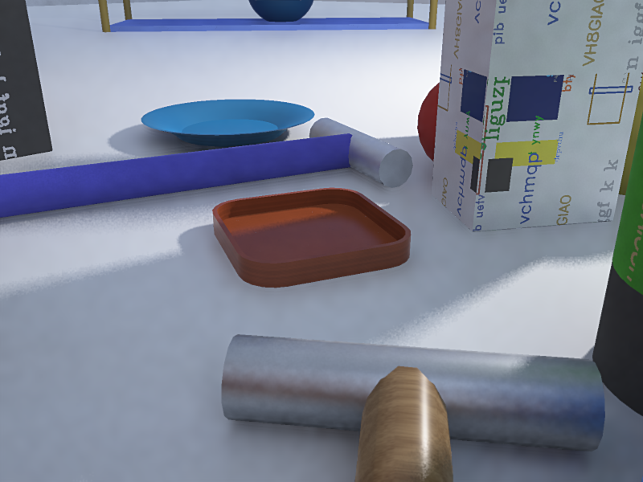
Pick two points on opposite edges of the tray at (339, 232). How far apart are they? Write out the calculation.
Actual span: about 9.4 cm
Edges: (222, 247), (403, 224)
Span in pixels = sqrt((403 - 222)^2 + (247 - 224)^2) = 182 px
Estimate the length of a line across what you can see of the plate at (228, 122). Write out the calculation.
Actual span: about 14.0 cm
Edges: (142, 122), (305, 122)
Span in pixels = 305 - 142 = 163 px
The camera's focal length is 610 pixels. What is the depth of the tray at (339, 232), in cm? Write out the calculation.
Depth = focal length * actual span / span in pixels = 610 * 9.4 / 182 = 31.5 cm
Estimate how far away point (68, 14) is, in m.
2.39
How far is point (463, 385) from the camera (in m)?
0.17
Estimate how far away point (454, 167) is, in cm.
35.7
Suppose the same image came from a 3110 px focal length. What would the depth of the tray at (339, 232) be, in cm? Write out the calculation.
Depth = focal length * actual span / span in pixels = 3110 * 9.4 / 182 = 160.6 cm
